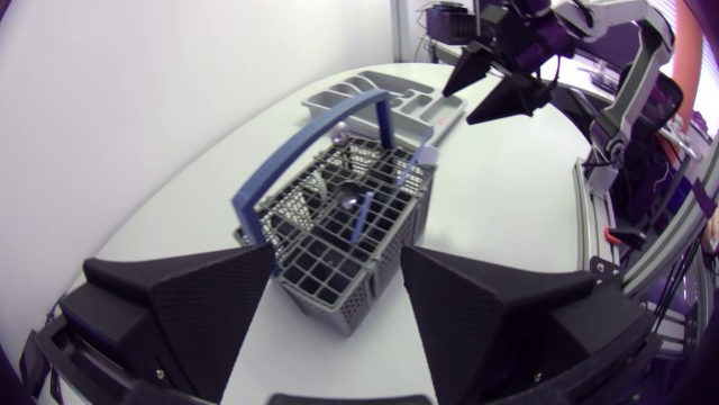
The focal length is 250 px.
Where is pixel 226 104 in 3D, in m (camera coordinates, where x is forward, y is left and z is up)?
(0.657, 0.357, 0.231)

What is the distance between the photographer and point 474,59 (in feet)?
0.95

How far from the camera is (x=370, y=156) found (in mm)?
324

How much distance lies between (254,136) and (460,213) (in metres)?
0.54

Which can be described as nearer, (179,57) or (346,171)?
(346,171)

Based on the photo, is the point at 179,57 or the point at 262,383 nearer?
the point at 262,383

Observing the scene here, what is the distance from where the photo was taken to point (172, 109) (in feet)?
1.70

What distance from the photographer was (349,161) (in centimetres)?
32.8

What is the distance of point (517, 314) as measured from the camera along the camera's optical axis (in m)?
0.04

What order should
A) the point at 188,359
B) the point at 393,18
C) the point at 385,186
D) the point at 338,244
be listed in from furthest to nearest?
1. the point at 393,18
2. the point at 385,186
3. the point at 338,244
4. the point at 188,359

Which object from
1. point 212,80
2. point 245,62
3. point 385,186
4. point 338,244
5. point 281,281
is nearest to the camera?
point 281,281

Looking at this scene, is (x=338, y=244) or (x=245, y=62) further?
(x=245, y=62)

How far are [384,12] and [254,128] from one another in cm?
100.5

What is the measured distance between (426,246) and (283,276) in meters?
0.22

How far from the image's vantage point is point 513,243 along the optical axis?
33.1 centimetres

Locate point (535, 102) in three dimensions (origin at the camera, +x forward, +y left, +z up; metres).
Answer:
(0.211, -0.201, 0.087)

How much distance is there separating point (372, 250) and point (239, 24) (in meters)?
0.71

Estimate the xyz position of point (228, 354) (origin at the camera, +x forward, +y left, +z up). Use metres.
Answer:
(0.064, 0.040, -0.057)

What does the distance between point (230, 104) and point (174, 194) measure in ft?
1.02

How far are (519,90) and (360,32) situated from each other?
1039 millimetres

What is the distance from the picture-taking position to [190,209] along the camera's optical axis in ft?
1.54

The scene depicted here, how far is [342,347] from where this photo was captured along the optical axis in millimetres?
264

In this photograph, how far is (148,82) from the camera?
432 mm
